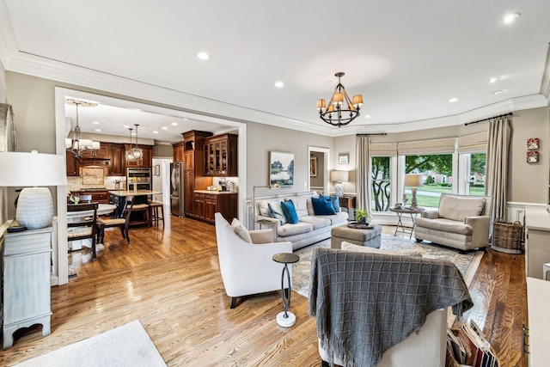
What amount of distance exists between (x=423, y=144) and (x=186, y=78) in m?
5.70

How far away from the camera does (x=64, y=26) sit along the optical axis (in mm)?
2357

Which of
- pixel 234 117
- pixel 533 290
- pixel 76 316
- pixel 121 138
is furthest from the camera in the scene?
pixel 121 138

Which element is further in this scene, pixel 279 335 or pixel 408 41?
pixel 408 41

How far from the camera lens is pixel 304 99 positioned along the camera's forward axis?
4523 millimetres

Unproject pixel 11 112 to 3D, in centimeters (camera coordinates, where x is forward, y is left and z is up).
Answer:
(257, 271, 73)

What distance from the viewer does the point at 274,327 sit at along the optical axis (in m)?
2.29

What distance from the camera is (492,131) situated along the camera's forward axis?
4.93m

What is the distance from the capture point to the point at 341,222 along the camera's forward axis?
221 inches

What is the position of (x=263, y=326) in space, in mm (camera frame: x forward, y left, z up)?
(2314, 108, -1325)

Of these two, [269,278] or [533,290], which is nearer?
[533,290]

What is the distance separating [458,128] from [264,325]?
6178 millimetres

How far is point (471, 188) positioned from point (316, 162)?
4.20m

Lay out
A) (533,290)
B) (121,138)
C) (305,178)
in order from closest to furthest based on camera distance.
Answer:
1. (533,290)
2. (305,178)
3. (121,138)

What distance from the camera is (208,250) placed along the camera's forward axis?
4.57 meters

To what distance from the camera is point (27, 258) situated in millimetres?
2121

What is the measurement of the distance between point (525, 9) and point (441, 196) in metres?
4.20

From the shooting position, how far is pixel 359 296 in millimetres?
1436

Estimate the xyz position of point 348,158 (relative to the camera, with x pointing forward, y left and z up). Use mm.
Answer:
(7188, -2119, 719)

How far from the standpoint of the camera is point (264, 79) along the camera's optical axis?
11.9 feet

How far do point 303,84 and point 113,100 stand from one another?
277cm

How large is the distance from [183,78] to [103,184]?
6896 mm

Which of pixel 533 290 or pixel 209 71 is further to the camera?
pixel 209 71
